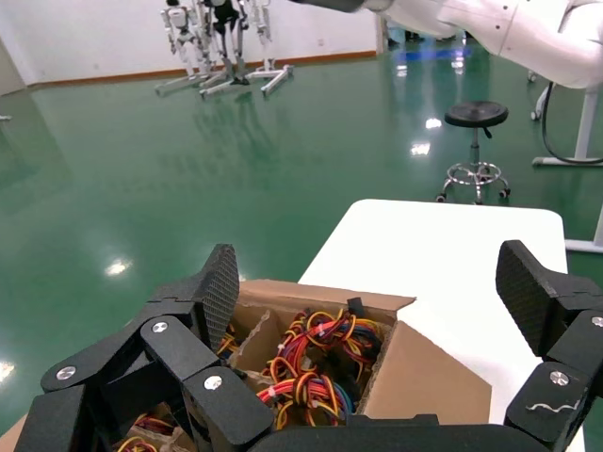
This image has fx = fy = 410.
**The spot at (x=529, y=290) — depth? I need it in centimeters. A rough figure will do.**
About 12 cm.

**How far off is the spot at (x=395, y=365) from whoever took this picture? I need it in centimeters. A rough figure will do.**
41 cm, roughly.

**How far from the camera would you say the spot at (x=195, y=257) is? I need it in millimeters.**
Roughly 2399 mm.

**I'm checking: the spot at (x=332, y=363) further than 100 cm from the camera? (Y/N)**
N.

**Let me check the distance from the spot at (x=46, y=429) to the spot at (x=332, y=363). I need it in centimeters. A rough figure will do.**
That's roughly 42 cm.

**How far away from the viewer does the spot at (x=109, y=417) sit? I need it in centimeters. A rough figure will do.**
That's 10 cm.

